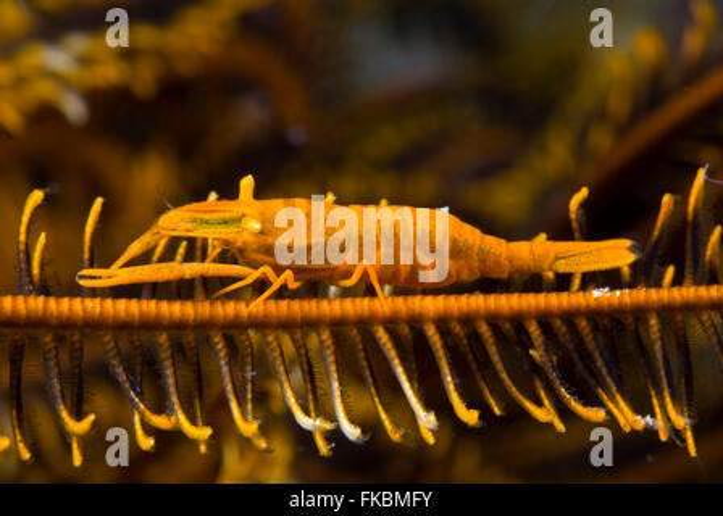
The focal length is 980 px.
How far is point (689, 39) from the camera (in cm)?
5.3
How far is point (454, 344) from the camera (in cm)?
4.2
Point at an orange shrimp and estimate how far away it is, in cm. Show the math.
Pixel: (265, 239)
Endpoints: (81, 273), (638, 253)
Apparent size = √((638 - 81)² + (273 - 253)²) = 557 px
Actual size ≈ 2.3 cm
Distance from the camera = focal length · actual size / apparent size = 980 · 2.3 / 557 = 4.0 cm
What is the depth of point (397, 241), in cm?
4.0
